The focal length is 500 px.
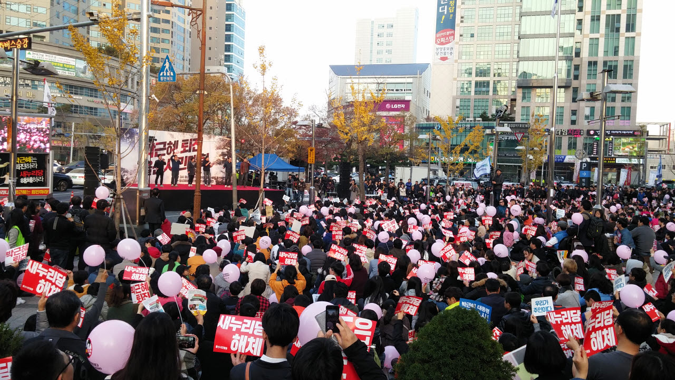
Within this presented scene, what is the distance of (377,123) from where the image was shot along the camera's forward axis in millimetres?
40312

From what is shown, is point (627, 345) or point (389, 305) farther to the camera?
point (389, 305)

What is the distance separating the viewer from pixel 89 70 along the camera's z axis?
12.6 m

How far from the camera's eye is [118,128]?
11688 millimetres

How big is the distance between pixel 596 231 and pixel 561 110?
7099 cm

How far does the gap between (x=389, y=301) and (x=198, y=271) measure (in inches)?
111

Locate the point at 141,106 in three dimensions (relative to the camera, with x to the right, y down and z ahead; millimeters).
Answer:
(-5321, -2270, 13484)

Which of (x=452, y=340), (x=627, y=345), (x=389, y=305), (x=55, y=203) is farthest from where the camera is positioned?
(x=55, y=203)

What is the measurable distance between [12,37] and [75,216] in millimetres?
5047

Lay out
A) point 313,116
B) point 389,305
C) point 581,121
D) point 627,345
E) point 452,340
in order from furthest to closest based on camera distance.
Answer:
point 581,121 > point 313,116 > point 389,305 > point 627,345 > point 452,340

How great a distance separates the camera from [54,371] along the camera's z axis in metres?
3.01

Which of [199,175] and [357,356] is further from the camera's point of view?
[199,175]

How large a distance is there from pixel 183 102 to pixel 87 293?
39.2 metres

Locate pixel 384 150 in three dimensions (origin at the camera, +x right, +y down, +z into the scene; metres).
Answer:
(4.61, -3.84, 48.53)

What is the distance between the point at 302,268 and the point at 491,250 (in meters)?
3.51

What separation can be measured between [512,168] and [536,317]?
252 ft

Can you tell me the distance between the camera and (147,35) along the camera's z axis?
44.3 ft

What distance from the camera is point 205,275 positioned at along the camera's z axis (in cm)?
609

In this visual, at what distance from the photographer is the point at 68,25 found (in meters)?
11.1

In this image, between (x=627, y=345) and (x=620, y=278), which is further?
(x=620, y=278)

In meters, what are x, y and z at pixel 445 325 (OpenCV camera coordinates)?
(0.72, 0.90, 3.30)

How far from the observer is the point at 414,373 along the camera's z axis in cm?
322

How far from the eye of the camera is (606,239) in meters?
11.1
